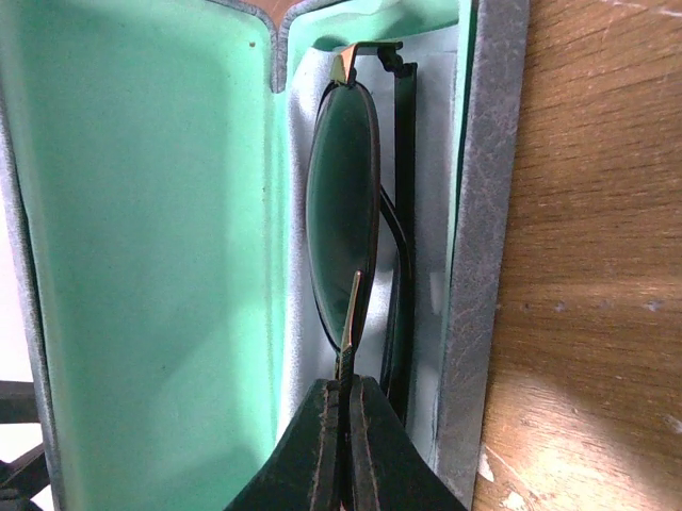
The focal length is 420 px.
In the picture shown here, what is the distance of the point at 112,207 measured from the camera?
0.343 feet

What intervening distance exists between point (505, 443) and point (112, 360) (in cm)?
10.0

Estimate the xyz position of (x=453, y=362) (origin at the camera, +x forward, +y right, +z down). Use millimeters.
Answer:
(86, 23, 22)

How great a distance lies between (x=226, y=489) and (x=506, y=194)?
0.125 m

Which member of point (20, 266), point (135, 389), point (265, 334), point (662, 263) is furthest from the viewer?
point (265, 334)

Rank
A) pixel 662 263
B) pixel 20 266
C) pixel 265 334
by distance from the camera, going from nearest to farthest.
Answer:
pixel 662 263
pixel 20 266
pixel 265 334

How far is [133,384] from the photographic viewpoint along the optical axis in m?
0.112

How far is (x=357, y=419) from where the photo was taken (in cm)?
7.4

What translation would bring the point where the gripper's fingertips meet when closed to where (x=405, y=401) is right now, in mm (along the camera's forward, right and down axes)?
(10, 15, 4)

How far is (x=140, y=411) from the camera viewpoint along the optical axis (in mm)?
113

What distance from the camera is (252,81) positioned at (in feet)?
0.398

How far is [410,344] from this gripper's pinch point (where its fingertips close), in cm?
2.1

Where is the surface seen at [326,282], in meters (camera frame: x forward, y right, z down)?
(0.097, -0.004, 0.006)

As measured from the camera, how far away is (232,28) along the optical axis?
11.3cm

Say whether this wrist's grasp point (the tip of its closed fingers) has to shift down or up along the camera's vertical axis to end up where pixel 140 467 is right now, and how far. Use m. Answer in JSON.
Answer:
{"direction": "down", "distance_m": 0.025}

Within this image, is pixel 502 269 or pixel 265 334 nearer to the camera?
pixel 502 269

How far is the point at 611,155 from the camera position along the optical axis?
0.072 metres

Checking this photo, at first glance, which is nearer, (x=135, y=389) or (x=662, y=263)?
(x=662, y=263)

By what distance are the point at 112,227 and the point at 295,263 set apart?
4.9cm

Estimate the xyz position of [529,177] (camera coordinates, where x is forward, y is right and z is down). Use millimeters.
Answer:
(84, 38, -16)

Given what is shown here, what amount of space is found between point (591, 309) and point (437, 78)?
0.057m

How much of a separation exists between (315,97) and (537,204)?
64mm

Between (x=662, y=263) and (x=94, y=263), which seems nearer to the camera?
(x=662, y=263)

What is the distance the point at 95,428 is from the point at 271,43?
0.115 meters

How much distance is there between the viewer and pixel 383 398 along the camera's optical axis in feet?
0.261

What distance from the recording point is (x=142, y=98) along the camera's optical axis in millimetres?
105

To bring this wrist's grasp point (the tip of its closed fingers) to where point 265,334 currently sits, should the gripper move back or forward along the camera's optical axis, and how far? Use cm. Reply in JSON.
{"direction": "forward", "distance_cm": 4.3}
